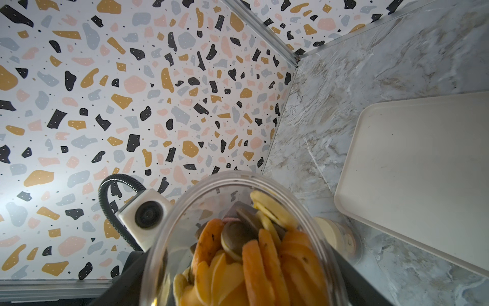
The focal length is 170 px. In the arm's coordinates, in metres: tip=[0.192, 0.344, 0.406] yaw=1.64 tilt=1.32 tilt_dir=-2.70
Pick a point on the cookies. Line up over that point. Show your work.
Cookies: at (238, 238)
Spot straight below the gripper: (441, 282)
Gap right in the picture ≈ 0.019 m (measured in the arm's xy plane; from this camera angle, the point appears left of the landing spot)
Gap up in the picture ≈ 0.000 m
Picture right, in the arm's axes = (cos(yaw), sin(yaw)) = (cos(1.64), sin(1.64)) = (-0.069, 0.998)
Picture up, in the arm's axes = (-sin(yaw), cos(yaw)) = (-0.998, -0.069)
Move = gap right × picture right + gap up × picture up = 0.019 × (-0.069, 0.998) + 0.000 × (-0.998, -0.069) = (-0.001, 0.019) m
Goal = tip + move = (0.192, 0.344) + (-0.001, 0.019) = (0.191, 0.363) m
Distance to move = √((-0.001)² + 0.019²) = 0.019 m
Lined up before the move (within 0.02 m)? 0.019 < 0.02, so yes
